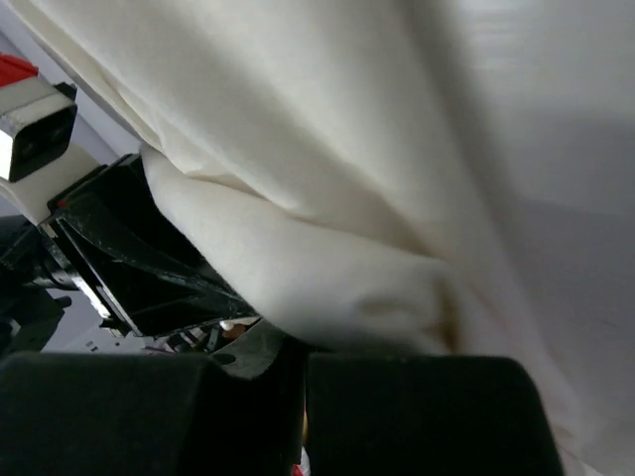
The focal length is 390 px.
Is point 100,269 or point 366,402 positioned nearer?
point 366,402

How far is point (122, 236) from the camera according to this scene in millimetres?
222

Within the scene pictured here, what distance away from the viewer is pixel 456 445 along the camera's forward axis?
29 millimetres

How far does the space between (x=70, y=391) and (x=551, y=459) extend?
3.8cm

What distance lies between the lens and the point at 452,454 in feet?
0.094

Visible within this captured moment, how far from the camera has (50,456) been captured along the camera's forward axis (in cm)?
2.9

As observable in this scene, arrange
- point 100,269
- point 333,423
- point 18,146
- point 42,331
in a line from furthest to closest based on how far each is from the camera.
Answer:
point 42,331 > point 100,269 > point 18,146 > point 333,423

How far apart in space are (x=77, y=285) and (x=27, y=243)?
5.1 cm

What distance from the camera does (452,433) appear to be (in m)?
0.030

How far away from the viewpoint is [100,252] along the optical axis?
8.91 inches

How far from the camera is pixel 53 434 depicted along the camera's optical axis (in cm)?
3.0

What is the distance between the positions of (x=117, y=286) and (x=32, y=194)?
0.069 meters

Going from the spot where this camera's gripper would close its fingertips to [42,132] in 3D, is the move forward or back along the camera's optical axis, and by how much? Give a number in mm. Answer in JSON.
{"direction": "forward", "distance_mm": 54}

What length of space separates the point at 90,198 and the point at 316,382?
0.230 m

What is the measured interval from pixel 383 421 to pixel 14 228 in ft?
1.053

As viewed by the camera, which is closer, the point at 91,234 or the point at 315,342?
the point at 315,342

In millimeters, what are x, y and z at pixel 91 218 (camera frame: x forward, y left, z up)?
(214, 130, 10)

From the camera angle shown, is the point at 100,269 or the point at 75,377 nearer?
the point at 75,377

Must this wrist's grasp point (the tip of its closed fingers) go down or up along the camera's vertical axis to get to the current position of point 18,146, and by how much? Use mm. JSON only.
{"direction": "up", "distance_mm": 64}

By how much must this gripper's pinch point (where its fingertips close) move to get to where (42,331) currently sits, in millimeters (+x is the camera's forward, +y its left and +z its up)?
(154, 218, -57)

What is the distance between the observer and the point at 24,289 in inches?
10.99

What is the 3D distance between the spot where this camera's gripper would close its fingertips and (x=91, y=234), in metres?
0.139

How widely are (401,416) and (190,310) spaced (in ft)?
0.767

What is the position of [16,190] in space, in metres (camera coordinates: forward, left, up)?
(0.212, 0.170, 0.025)

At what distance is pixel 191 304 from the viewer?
242 millimetres

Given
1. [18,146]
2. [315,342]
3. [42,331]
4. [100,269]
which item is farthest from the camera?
[42,331]

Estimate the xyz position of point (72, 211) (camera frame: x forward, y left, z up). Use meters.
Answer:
(0.208, 0.136, 0.013)
